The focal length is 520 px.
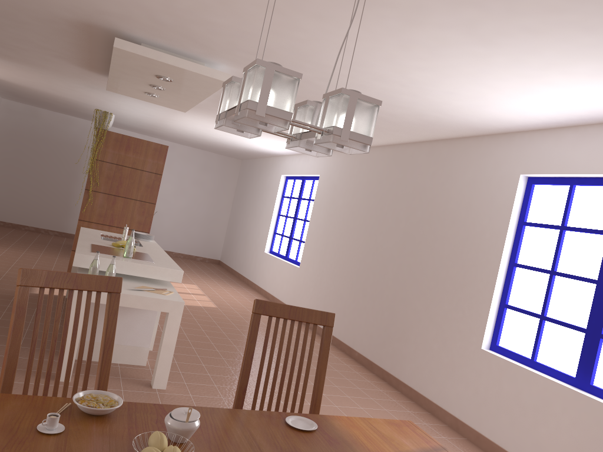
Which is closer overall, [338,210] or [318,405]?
[318,405]

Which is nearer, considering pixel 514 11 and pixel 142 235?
pixel 514 11

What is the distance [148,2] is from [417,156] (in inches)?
129

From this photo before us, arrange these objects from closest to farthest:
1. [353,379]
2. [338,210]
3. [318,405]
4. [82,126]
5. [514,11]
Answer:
[318,405]
[514,11]
[353,379]
[338,210]
[82,126]

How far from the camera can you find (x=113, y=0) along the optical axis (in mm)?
3298

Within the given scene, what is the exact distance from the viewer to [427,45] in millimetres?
2888

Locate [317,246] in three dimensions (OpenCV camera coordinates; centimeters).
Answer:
(22, 30, 744)

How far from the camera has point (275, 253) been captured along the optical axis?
30.2 feet

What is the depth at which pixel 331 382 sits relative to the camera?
482 centimetres

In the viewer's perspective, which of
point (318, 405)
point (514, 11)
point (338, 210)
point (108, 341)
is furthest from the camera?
point (338, 210)

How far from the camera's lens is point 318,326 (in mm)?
6881

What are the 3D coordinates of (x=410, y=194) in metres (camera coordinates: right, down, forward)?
(1.16, -0.34, 5.56)

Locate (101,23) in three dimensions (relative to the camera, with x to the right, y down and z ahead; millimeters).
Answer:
(-1472, -1490, 3846)

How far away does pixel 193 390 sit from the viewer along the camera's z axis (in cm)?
386

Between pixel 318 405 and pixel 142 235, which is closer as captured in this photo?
pixel 318 405

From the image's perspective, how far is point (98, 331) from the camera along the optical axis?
4.00m

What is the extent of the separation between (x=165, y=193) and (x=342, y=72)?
8.59 m

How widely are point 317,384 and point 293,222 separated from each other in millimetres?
6698

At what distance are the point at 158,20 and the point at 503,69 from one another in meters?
2.22

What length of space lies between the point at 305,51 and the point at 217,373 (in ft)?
8.73

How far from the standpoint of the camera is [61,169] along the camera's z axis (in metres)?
10.8

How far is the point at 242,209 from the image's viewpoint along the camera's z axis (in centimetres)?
1135

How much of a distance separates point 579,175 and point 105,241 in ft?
13.6
